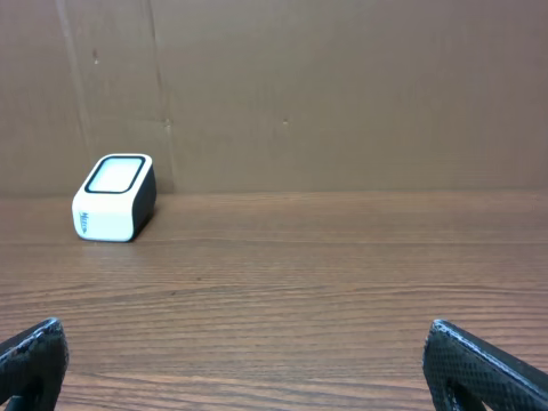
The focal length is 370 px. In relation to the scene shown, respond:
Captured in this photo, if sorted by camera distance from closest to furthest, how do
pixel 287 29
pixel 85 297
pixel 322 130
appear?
pixel 85 297 → pixel 287 29 → pixel 322 130

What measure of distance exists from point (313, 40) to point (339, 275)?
0.34 meters

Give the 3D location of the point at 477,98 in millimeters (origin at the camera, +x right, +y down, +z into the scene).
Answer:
(304, -160, 578)

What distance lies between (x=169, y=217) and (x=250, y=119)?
7.98 inches

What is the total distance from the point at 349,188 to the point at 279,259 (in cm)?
24.1

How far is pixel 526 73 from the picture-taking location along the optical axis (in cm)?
56.2

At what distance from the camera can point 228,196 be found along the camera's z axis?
2.073 ft

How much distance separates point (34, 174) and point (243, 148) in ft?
1.28

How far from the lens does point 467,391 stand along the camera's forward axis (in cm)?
8.2

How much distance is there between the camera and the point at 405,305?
1.252 feet

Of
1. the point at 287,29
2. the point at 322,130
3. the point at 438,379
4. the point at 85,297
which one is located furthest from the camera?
the point at 322,130

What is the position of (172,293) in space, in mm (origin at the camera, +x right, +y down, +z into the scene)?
(-111, 97, 398)

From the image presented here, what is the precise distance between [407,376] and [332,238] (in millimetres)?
221

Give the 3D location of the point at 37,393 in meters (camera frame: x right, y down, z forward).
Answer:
(-0.054, 0.043, 0.079)

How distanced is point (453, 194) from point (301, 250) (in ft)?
0.99

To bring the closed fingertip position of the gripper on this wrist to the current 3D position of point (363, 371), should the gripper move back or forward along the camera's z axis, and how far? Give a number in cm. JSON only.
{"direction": "forward", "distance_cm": 21.6}

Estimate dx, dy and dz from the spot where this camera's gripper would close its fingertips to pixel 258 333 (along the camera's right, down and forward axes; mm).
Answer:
(-7, 86, 252)

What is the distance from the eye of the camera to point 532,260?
0.45 m

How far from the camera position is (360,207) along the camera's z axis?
1.922ft

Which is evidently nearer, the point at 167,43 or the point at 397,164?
the point at 167,43

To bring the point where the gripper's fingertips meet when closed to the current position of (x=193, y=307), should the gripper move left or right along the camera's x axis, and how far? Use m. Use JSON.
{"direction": "left", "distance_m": 0.076}

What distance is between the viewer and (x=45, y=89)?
57.8 cm

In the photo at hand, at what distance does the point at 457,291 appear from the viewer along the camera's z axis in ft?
1.32

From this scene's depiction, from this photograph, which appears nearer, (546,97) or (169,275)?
(169,275)

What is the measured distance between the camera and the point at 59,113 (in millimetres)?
595

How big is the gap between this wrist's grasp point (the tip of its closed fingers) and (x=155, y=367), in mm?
259

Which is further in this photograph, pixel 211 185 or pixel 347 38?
pixel 211 185
